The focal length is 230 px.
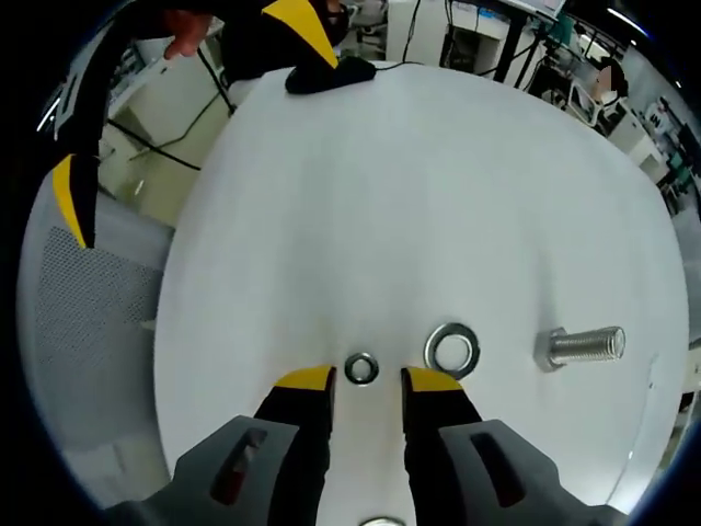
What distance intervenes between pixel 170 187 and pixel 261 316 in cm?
141.9

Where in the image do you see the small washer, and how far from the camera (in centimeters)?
(360, 369), 12.1 centimeters

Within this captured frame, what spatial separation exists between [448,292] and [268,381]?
121 millimetres

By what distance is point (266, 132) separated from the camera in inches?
7.33

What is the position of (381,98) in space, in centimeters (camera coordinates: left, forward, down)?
(-2.4, 19.8, -18.1)

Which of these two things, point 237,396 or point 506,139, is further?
point 506,139

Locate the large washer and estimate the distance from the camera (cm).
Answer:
(452, 349), 12.2 cm

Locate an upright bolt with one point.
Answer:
[582, 346]

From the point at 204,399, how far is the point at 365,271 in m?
0.142

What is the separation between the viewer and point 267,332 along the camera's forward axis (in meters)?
0.129

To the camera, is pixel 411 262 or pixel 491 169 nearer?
pixel 411 262

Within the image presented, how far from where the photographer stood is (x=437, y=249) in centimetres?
14.2

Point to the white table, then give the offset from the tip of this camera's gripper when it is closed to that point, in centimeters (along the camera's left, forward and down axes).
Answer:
(385, 186), offset (-1.5, 3.3, -12.0)

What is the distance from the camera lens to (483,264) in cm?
13.8

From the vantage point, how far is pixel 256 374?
0.395 ft

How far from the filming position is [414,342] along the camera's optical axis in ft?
0.410

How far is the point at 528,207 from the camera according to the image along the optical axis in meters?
0.152

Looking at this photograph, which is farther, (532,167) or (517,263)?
(532,167)

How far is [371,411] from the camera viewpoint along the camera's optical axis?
0.371ft

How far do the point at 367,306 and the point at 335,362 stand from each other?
37mm

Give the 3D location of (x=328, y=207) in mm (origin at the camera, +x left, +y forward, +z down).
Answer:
(21, 154, -41)
